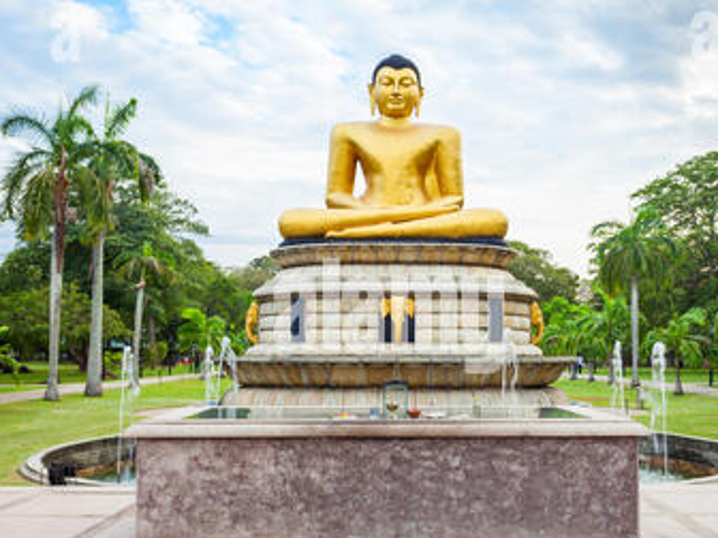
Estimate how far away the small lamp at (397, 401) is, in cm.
654.1
